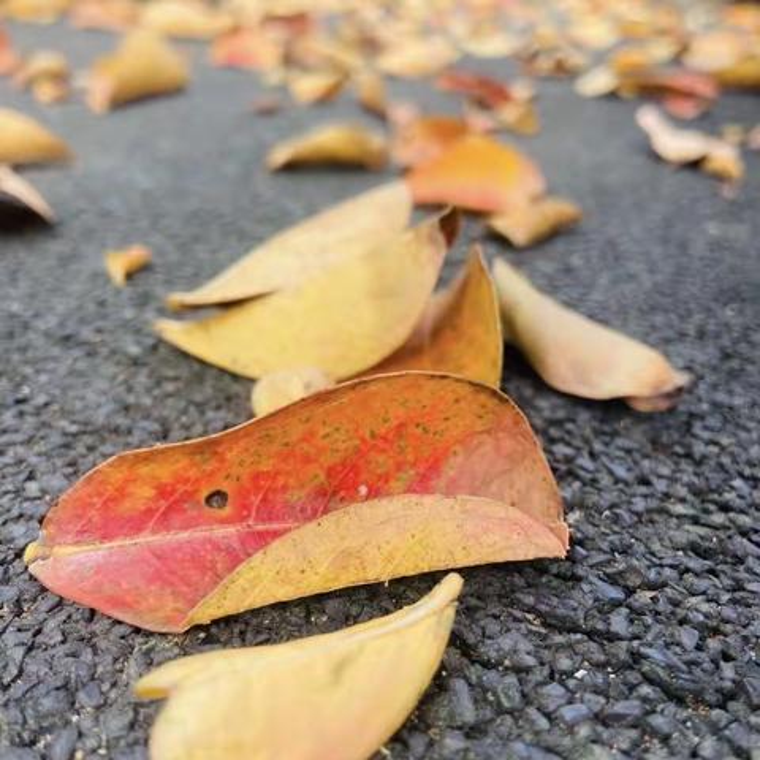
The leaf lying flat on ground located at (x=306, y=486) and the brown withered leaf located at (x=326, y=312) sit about 2.1 inches from each other.
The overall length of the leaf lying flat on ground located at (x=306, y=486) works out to 2.9 inches.
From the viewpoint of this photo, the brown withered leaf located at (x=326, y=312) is 10.3 inches away.
